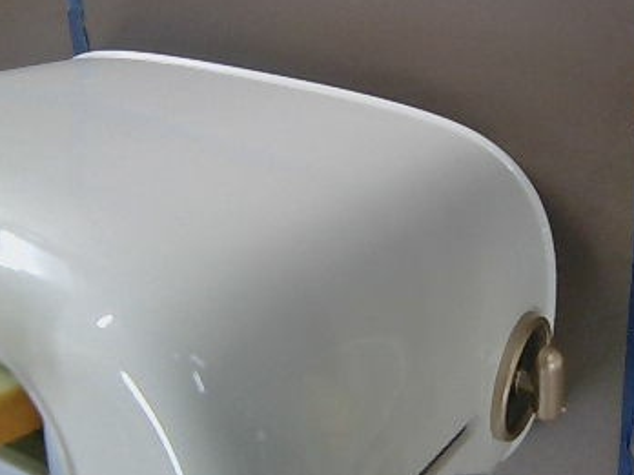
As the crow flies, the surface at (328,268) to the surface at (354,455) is 0.040 m.
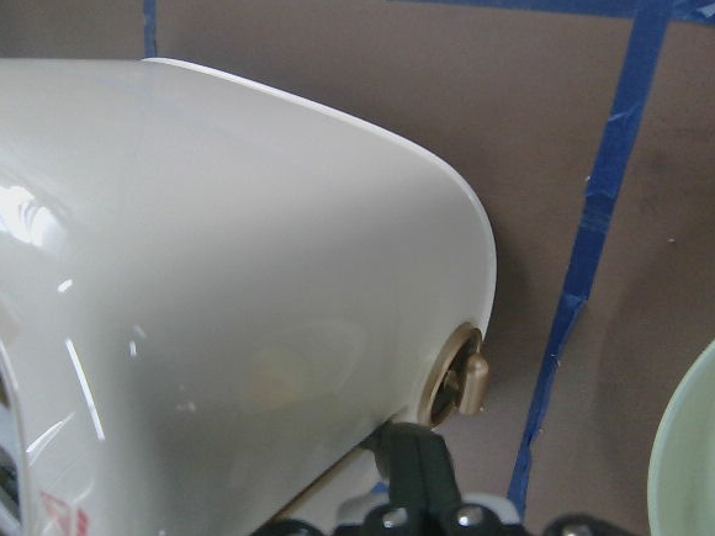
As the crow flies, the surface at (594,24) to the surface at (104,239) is 0.163 m.
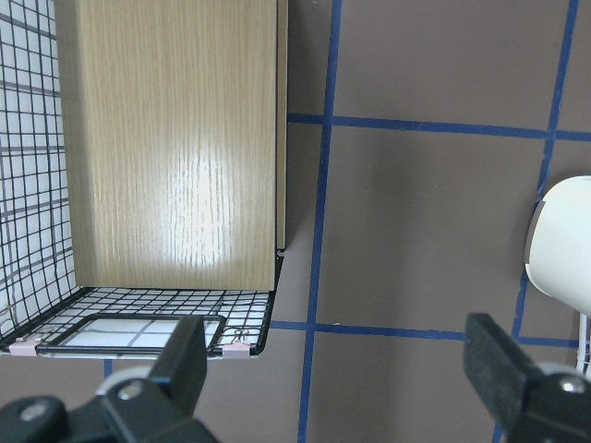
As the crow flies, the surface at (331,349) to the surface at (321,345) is 0.013 m.
